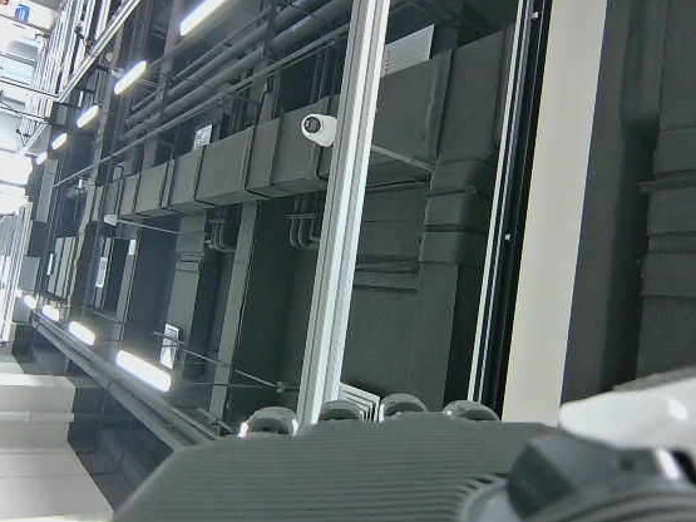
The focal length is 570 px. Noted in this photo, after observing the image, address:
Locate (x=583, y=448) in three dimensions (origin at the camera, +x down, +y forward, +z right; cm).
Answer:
(2.8, 8.3, 3.5)

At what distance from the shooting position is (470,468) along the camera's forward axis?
0.320ft

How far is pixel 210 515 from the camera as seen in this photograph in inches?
3.49

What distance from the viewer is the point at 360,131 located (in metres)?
0.989

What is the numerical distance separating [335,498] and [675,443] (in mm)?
51

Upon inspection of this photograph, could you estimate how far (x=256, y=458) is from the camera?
0.102m

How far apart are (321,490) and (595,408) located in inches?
1.80

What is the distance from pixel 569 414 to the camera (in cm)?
9.0

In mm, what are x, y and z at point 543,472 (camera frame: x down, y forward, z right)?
(30, 82, 28)

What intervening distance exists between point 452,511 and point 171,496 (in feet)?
0.148

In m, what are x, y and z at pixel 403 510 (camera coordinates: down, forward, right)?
(0.038, 0.088, 0.009)

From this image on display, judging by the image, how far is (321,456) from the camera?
0.338 feet

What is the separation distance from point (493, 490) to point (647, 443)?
2.4 centimetres

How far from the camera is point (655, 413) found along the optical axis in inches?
3.33

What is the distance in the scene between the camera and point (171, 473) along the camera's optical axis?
3.90 inches

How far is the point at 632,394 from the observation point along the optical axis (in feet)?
0.290

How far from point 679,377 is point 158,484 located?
0.289 feet
